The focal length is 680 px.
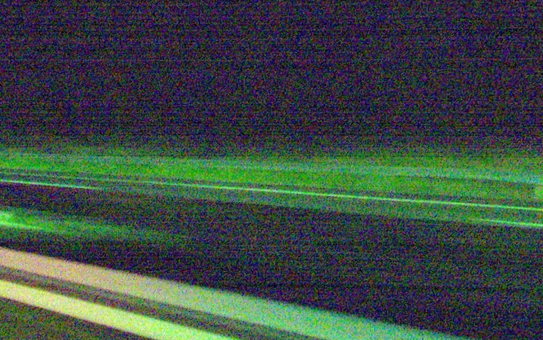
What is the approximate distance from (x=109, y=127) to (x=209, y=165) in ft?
39.9

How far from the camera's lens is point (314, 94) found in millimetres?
30798

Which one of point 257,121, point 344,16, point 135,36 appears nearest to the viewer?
point 344,16

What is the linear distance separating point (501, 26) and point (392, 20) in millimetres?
5253

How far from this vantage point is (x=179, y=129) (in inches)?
1373

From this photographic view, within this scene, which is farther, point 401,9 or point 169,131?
point 169,131

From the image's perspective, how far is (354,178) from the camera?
81.2 feet

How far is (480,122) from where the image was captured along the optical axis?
26642 millimetres

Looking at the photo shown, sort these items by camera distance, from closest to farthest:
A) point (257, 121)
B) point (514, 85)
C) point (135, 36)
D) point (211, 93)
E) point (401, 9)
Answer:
point (514, 85) → point (401, 9) → point (257, 121) → point (211, 93) → point (135, 36)

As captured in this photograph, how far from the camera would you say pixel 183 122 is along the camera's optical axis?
114ft

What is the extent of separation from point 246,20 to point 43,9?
1816cm

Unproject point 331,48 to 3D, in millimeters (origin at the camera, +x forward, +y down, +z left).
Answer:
(32893, -5682, -2813)

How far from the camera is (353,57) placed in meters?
28.0

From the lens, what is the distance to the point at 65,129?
39987 millimetres

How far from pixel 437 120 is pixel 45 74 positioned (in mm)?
24959

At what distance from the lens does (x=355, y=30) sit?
2863 centimetres

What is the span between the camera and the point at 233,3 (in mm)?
33251

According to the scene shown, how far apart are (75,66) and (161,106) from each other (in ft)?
23.8

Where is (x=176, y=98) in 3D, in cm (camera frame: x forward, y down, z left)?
(3494, -363, 499)

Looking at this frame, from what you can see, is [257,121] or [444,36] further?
[257,121]

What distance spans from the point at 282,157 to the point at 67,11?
810 inches

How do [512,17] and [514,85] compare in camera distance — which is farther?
[512,17]

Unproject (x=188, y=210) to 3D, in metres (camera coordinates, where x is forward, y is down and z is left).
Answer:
(14.23, 0.82, 1.75)
